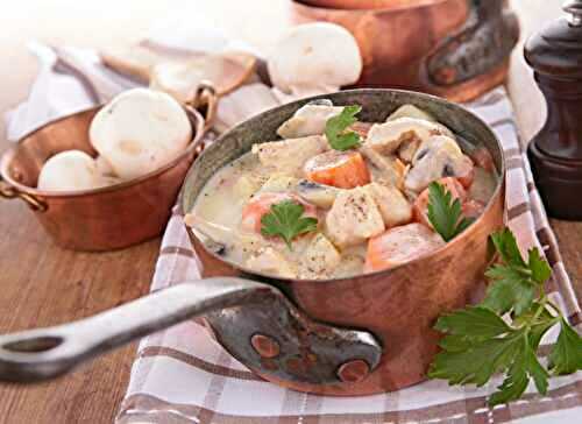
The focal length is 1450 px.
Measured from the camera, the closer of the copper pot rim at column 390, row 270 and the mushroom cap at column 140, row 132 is the copper pot rim.
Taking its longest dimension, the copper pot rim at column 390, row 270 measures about 5.4 in.
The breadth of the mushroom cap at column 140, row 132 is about 2.1 in.
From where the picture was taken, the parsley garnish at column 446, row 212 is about 24.0 in away.
